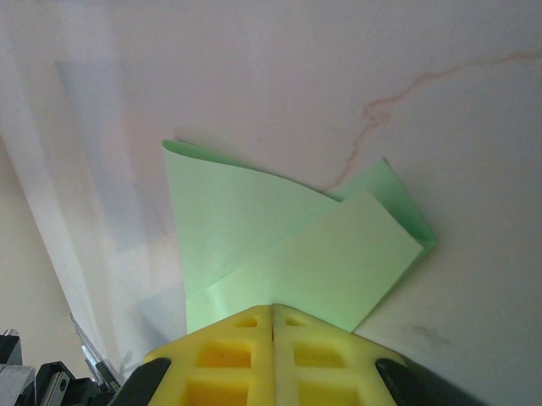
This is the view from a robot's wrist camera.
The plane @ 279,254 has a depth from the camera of 8 cm.
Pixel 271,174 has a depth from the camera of 8 cm.
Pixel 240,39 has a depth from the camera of 7 cm.
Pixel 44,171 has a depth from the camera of 33 cm.
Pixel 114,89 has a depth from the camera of 13 cm.
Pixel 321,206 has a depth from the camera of 7 cm.
